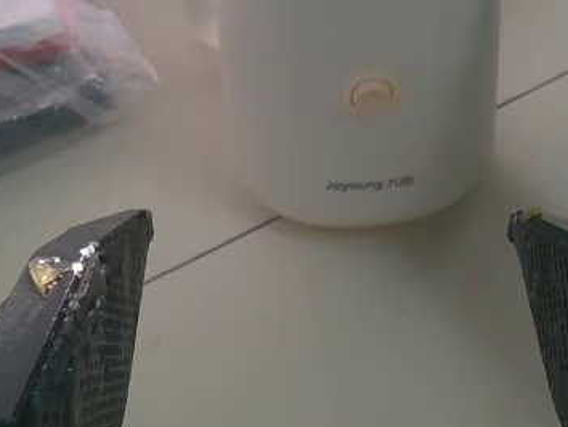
> the depth at the spot at pixel x=159, y=89?
Options: 0.069m | 0.397m | 0.221m | 0.123m
0.397m
> I need to know: is the spot at pixel x=538, y=329 nearer the camera than the spot at pixel x=401, y=90 is?
Options: No | Yes
Yes
> Checking: how far is the spot at pixel x=450, y=66 from the spot at pixel x=263, y=10?
Options: 0.152m | 0.075m
0.075m
